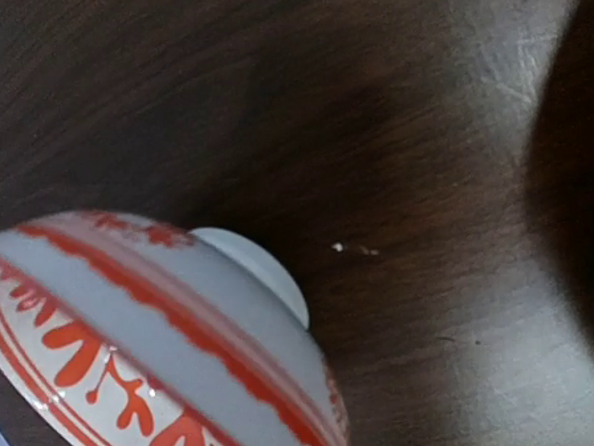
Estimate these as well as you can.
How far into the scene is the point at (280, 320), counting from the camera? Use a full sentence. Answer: The camera sees the point at (280, 320) at a depth of 7.3 centimeters.
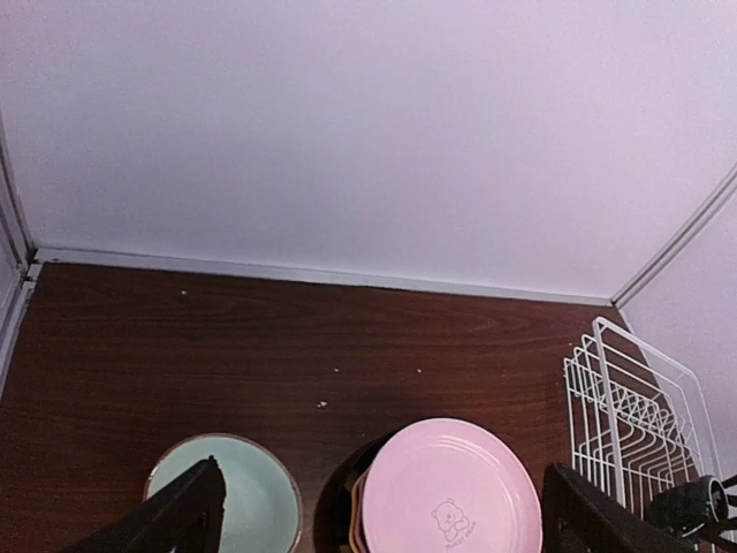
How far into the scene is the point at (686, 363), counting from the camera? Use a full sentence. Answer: The camera sees the point at (686, 363) at a depth of 68.1 centimeters.
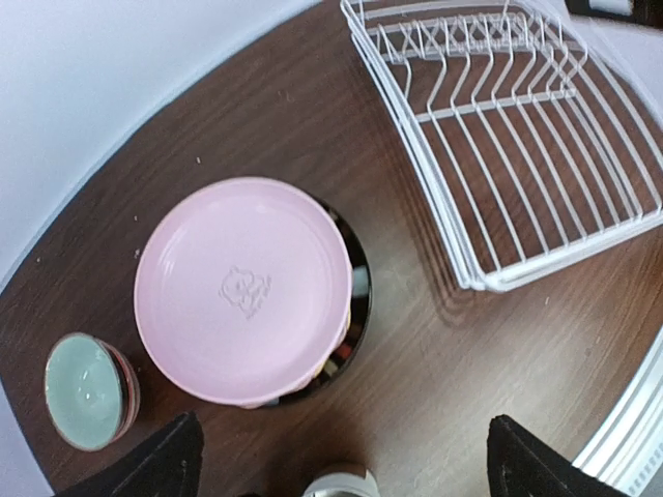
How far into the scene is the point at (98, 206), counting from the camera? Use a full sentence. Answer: The camera sees the point at (98, 206) at a depth of 40.8 centimeters.
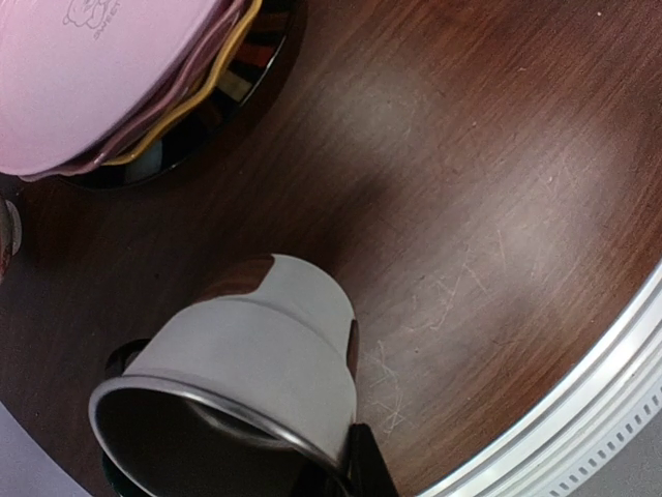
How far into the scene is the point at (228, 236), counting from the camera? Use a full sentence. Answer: The camera sees the point at (228, 236) at a depth of 19.7 centimeters.
